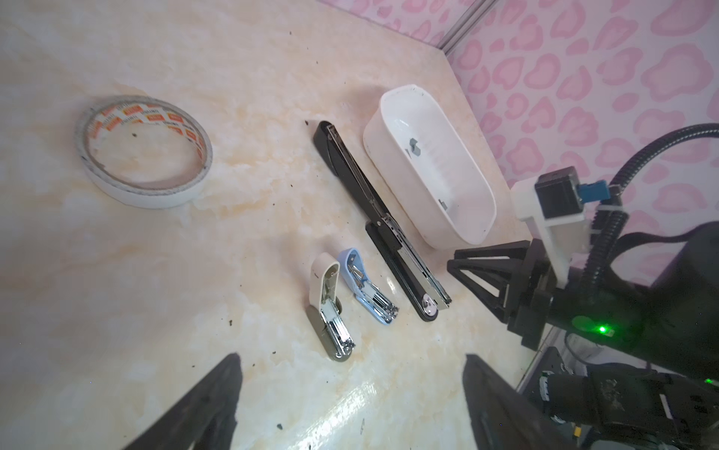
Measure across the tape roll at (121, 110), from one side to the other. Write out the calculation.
True size ~ 9.2 cm
Edge pixels: (127, 204), (156, 99)
Size in pixels = sqrt((156 - 127)**2 + (204 - 99)**2) = 109 px
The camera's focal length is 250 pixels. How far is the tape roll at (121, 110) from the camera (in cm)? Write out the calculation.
Depth = focal length * true size / size in pixels = 250 * 9.2 / 109 = 21.1 cm
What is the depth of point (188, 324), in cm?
20.5
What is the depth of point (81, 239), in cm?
18.7
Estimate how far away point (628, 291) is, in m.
0.205
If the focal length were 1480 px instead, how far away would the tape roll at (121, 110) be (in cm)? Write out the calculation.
Depth = focal length * true size / size in pixels = 1480 * 9.2 / 109 = 124.9 cm
